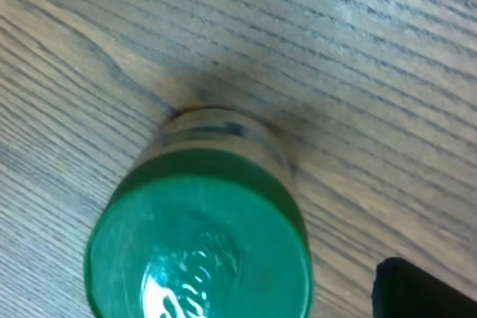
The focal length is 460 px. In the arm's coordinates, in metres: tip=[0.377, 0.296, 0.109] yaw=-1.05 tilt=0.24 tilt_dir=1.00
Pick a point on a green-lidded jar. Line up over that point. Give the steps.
Green-lidded jar: at (198, 267)
Going straight down, the gripper lands at: (195, 221)
Offset right in the picture ≈ 0.002 m
Offset up in the picture ≈ -0.013 m
Picture right, in the arm's axes = (cos(yaw), sin(yaw)) = (cos(-1.05), sin(-1.05)) = (0.498, -0.867)
Picture up, in the arm's axes = (-sin(yaw), cos(yaw)) = (0.867, 0.498)
Move = offset right × picture right + offset up × picture up = 0.002 × (0.498, -0.867) + (-0.013) × (0.867, 0.498) = (-0.010, -0.008) m
Goal = tip + move = (0.377, 0.296) + (-0.010, -0.008) = (0.367, 0.288) m
Length of the move = √((-0.010)² + (-0.008)²) = 0.013 m
Lined up before the move (within 0.02 m)? 0.013 < 0.02, so yes
